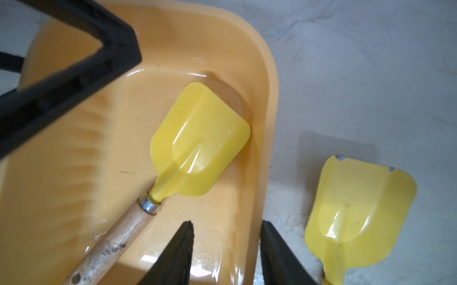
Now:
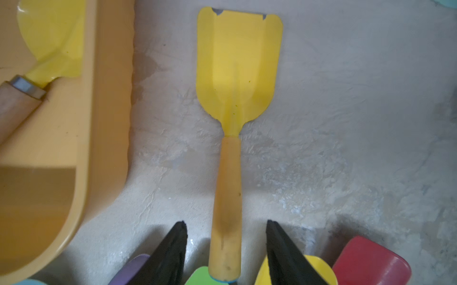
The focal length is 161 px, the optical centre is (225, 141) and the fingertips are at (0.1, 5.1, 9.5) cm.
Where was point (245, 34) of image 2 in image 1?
[364, 178]
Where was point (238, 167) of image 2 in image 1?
out of view
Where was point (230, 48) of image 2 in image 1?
[344, 188]
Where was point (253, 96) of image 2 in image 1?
[359, 237]
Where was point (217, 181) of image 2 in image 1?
out of view
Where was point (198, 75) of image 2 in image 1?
[311, 214]
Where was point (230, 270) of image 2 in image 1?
out of view
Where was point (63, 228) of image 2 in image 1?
out of view
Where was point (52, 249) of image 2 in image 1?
out of view
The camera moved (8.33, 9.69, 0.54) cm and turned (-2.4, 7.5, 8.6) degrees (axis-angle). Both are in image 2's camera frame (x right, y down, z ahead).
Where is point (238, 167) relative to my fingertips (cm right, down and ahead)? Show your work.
Match in image 1: out of view, so can't triangulate
Depth ≈ 13.7 cm
Right of the camera = (x - centre x) × depth / focal length = (238 - 225) × 13.7 / 161 = 1.1 cm
Down from the camera = (y - centre y) × depth / focal length = (167 - 141) × 13.7 / 161 = 2.2 cm
Offset = (right, down, depth) - fingertips = (1.1, 2.2, 13.7) - (0.1, 5.1, 9.5) = (1.0, -2.9, 4.2) cm
Between the fingers? no
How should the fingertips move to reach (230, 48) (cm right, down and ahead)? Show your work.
Match in image 1: (344, 188)
Lens distortion: small
Without the rotation = (344, 188) rotated by (2.4, -7.5, -8.6) degrees = (318, 162)
Parallax in y = 162 - 48 = 114 px
Pixels from centre = 162 - 141 = 21 px
Depth = (focal length × move down - pixels from centre × move ahead) / parallax = (161 × 9.69 - 21 × 0.54) / 114 = (1560.09 - 11.34) / 114 = 1548.75 / 114 = 13.6 cm
Right of the camera ≈ 0.4 cm
Down from the camera ≈ -7.3 cm
Offset = (right, down, depth) - fingertips = (0.4, -7.3, 13.6) - (0.1, 5.1, 9.5) = (0.3, -12.4, 4.1) cm
Between the fingers? no
